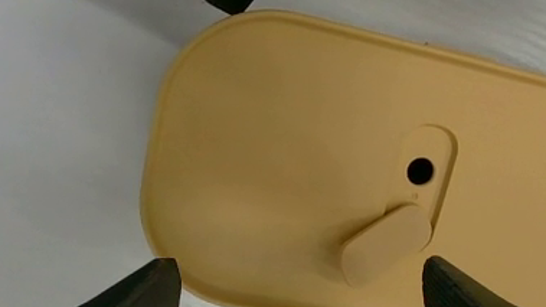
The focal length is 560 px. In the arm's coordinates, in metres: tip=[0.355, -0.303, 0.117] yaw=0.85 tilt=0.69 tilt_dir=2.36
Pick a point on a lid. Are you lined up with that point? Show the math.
Lid: at (324, 156)
Going straight down, the gripper lands at: (290, 227)
Error right in the picture: about 0.013 m
Error up in the picture: about 0.025 m
Picture right, in the arm's axes = (cos(yaw), sin(yaw)) = (cos(0.85), sin(0.85)) = (0.660, 0.751)
Picture up, in the arm's axes = (-sin(yaw), cos(yaw)) = (-0.751, 0.660)
Move = error right * picture right + error up * picture up = 0.013 * (0.660, 0.751) + 0.025 * (-0.751, 0.660) = (-0.010, 0.026) m
Target = tip + move = (0.355, -0.303) + (-0.010, 0.026) = (0.345, -0.277) m
Distance to move = sqrt((-0.010)^2 + 0.026^2) = 0.028 m
Lined up (within 0.02 m)? 0.028 >= 0.02, so no
